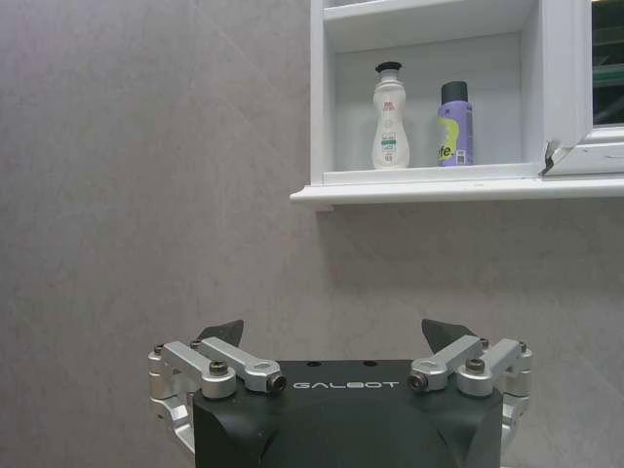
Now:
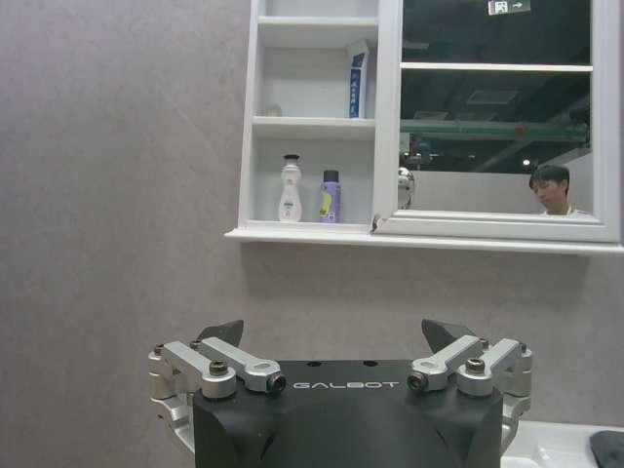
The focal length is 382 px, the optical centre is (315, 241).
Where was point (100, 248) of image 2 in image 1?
[135, 230]
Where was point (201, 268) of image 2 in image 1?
[263, 251]
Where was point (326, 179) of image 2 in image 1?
[446, 100]
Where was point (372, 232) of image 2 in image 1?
[545, 174]
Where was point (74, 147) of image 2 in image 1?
[98, 103]
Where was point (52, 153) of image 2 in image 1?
[74, 114]
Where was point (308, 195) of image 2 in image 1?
[416, 130]
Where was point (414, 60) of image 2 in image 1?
out of view
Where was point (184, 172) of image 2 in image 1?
[233, 117]
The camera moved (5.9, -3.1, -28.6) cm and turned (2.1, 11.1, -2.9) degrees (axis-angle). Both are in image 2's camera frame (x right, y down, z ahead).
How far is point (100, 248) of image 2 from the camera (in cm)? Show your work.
Same point in image 1: (135, 230)
Lens distortion: small
Without the rotation = (135, 230) rotated by (-2.1, -11.1, 2.9) degrees = (35, 231)
Parallax in x = 35 - 100 = -65 px
Pixels from centre = 35 - 315 = -280 px
Depth = (focal length * move right - pixels from centre * move ahead) / parallax = (382 * 5.9 - (-280) * (-28.6)) / (-65) = (2253.8 - 8008) / (-65) = -5754.2 / (-65) = 88.5 cm
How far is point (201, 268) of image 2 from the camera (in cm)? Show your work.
Same point in image 1: (263, 251)
Lens distortion: small
Without the rotation = (263, 251) rotated by (-2.1, -11.1, 2.9) degrees = (184, 261)
Parallax in x = 184 - 201 = -17 px
Pixels from centre = 184 - 315 = -131 px
Depth = (focal length * move right - pixels from centre * move ahead) / parallax = (382 * 5.9 - (-131) * (-28.6)) / (-17) = (2253.8 - 3746.6) / (-17) = -1492.8 / (-17) = 87.8 cm
